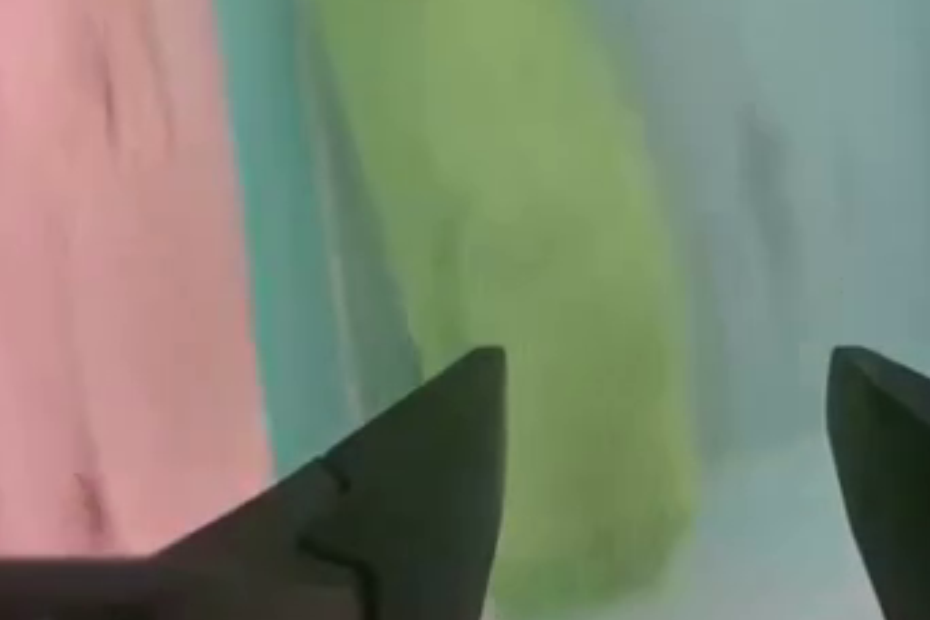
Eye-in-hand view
How far is the green towel at column 493, row 126 displaced sideways from the gripper fingers?
Left by 0.028 meters
Should the arm shift up or down, in the image from its camera, to be aimed at the green towel at column 493, row 126?
Up
What advance is still needed to bring the fingertips level with the green towel at column 493, row 126?
0.071 meters
